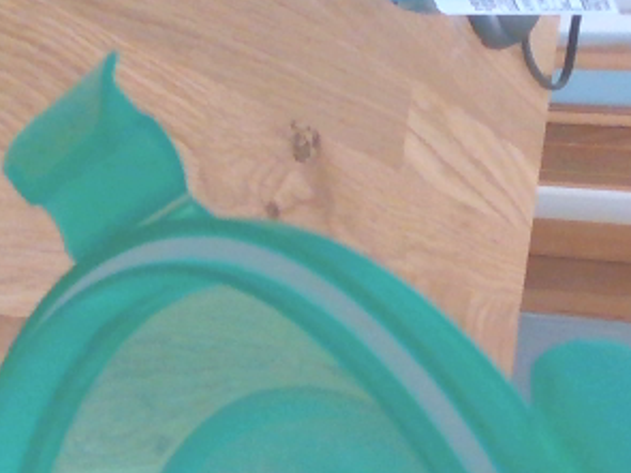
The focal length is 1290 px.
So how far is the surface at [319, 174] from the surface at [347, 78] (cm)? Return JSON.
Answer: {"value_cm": 5.1}
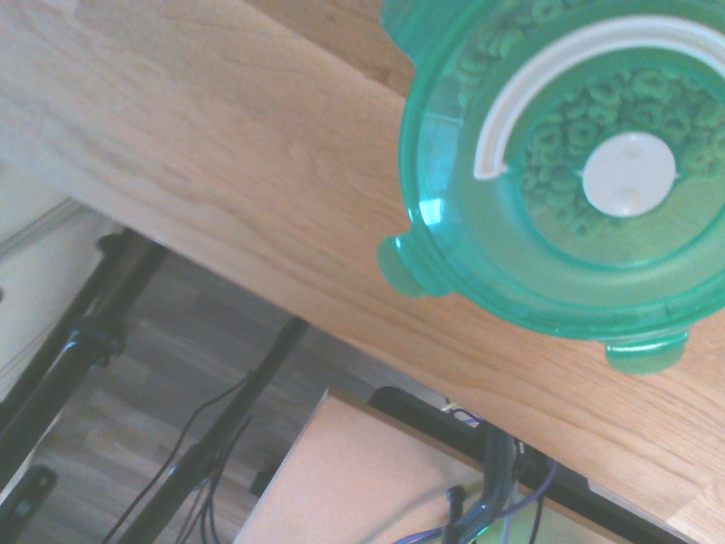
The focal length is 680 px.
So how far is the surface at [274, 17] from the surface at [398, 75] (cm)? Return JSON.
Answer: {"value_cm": 6.8}
